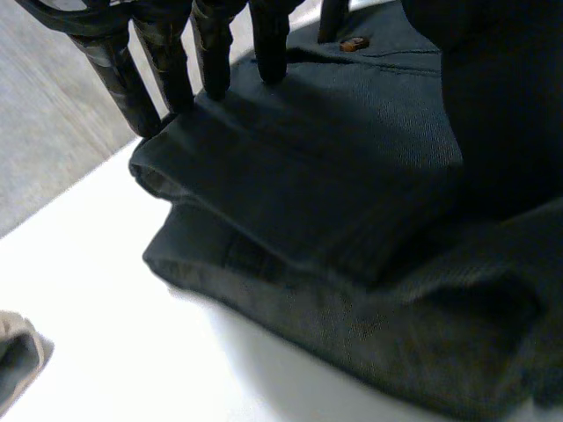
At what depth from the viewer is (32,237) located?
0.428 m

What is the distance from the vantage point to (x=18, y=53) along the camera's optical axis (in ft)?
1.602

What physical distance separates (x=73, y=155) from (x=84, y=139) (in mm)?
31

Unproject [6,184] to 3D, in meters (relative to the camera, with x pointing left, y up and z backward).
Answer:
(0.412, 0.045, -0.511)

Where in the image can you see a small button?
(354, 44)

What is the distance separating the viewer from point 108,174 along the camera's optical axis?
1.625ft

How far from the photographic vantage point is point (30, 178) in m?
0.527

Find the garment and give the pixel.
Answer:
(353,202)

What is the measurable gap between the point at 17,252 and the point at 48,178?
177 millimetres

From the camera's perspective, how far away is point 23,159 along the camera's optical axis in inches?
20.34

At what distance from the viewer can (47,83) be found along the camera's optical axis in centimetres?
51.4

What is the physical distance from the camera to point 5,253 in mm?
427

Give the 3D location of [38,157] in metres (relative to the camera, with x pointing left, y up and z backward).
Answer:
(0.376, 0.087, -0.527)

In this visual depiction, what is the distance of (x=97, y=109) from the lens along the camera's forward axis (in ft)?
1.839
